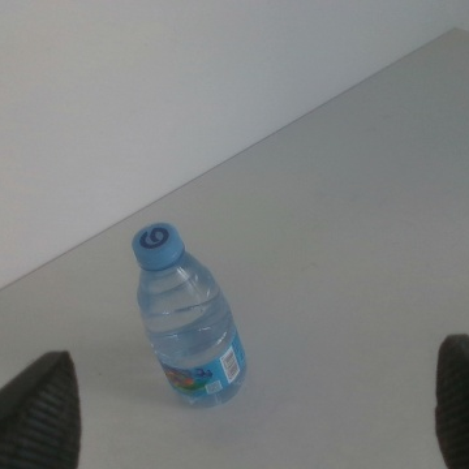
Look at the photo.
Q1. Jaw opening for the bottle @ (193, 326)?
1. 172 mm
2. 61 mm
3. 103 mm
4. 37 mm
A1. 2

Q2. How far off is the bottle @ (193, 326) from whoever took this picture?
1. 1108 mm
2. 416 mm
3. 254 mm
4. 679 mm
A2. 2

